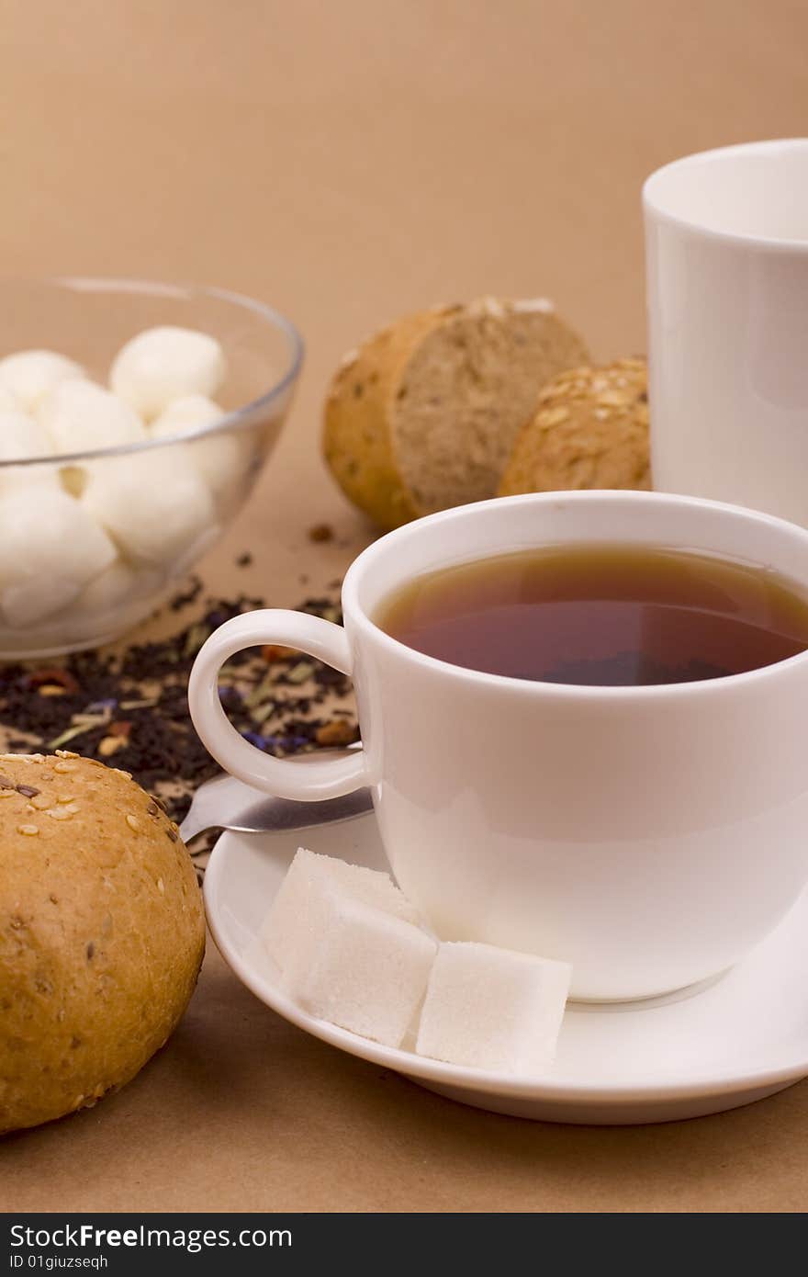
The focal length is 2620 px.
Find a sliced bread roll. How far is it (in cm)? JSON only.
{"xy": [441, 405], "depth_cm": 63.4}
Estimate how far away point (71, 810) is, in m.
0.41
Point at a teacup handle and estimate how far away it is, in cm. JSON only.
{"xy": [241, 749], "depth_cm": 42.1}
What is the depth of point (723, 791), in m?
0.38
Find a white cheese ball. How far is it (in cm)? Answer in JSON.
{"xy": [150, 503], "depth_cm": 56.6}
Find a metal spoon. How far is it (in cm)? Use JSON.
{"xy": [264, 808], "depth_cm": 44.7}
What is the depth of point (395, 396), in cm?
62.6
